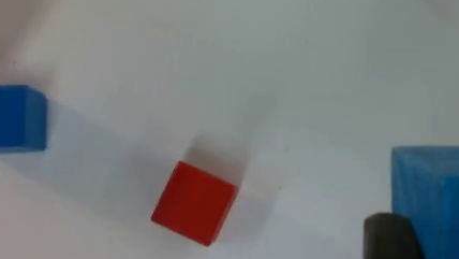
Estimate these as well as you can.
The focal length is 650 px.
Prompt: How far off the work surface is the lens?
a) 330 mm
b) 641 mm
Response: a

